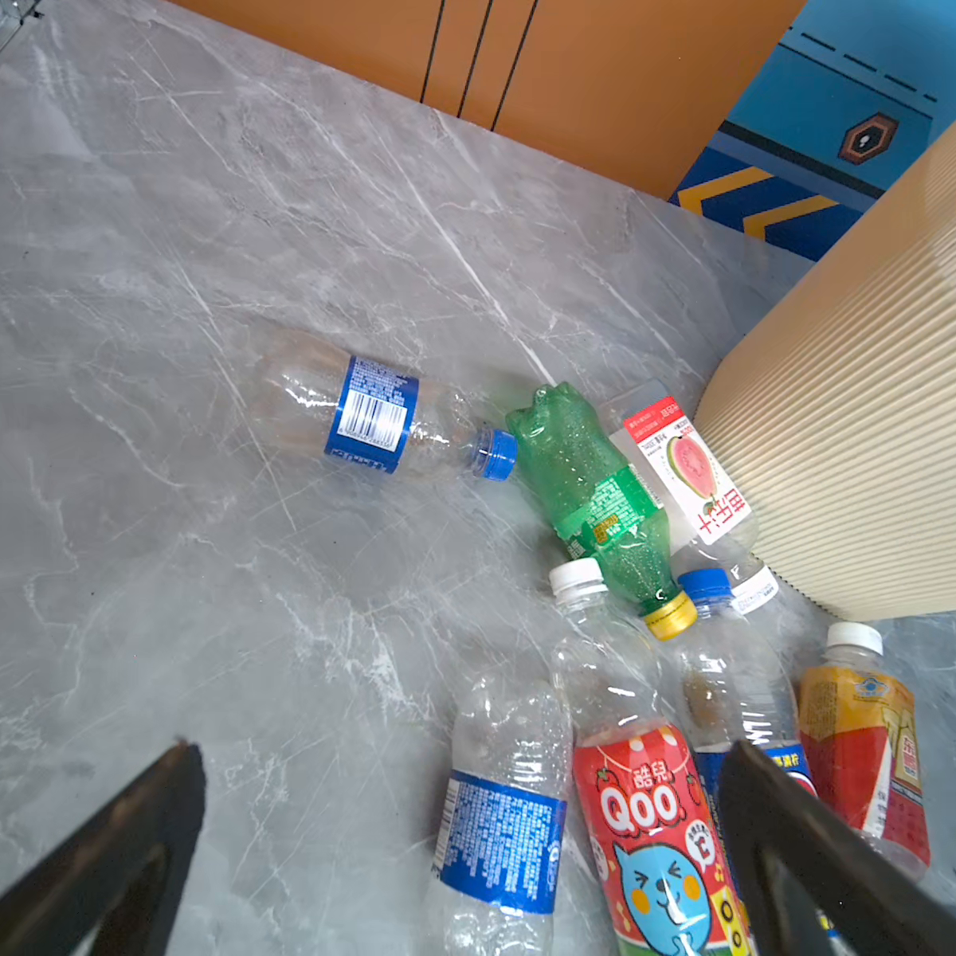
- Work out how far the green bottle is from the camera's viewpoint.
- 31.4cm
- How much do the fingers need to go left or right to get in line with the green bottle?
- 8.7cm right
